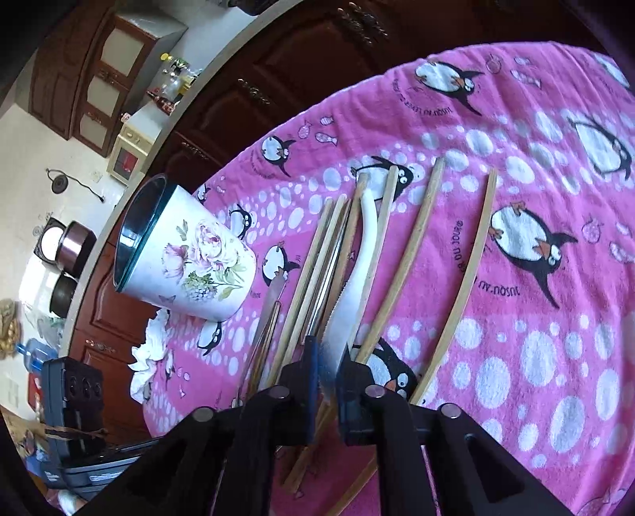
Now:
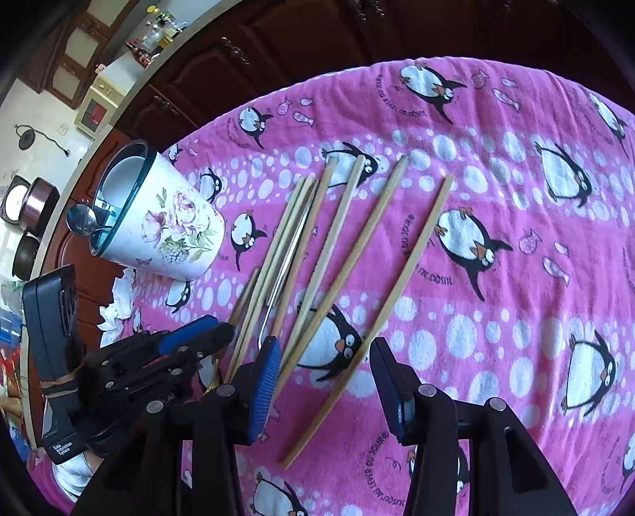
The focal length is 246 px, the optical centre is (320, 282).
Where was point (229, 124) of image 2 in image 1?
[252, 156]
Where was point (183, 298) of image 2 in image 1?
[214, 339]
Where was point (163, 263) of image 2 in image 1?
[189, 301]
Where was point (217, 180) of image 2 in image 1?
[246, 215]
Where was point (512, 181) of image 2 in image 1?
[557, 165]
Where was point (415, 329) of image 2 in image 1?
[483, 357]
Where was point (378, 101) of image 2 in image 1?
[399, 106]
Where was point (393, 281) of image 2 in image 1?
[450, 301]
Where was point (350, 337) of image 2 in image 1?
[403, 377]
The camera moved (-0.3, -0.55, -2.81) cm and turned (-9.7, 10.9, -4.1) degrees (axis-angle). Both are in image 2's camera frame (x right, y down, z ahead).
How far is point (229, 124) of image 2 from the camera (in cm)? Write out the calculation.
Same point in image 1: (252, 156)
Lens distortion: too large to triangulate
Depth by eye ≈ 24.6 cm
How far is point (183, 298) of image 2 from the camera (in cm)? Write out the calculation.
Same point in image 1: (214, 339)
Lens distortion: too large to triangulate
Depth by eye ≈ 24.1 cm
